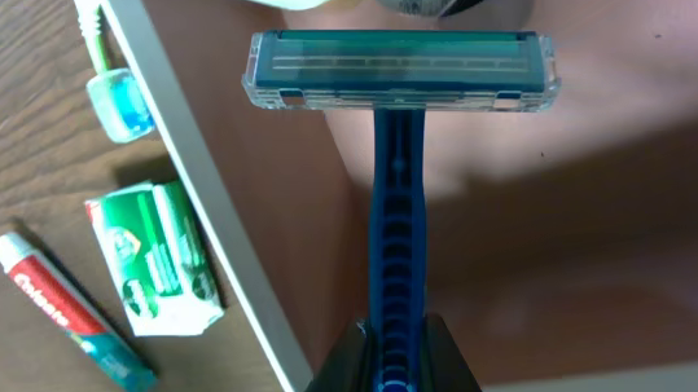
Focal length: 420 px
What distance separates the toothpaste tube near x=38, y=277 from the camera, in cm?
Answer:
28 cm
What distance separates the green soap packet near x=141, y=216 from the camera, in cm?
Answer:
22 cm
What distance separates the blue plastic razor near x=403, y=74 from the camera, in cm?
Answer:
6 cm
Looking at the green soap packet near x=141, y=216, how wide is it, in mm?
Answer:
54 mm
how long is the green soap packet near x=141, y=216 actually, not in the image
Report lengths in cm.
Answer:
9 cm
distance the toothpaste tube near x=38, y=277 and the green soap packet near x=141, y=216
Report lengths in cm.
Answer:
13 cm
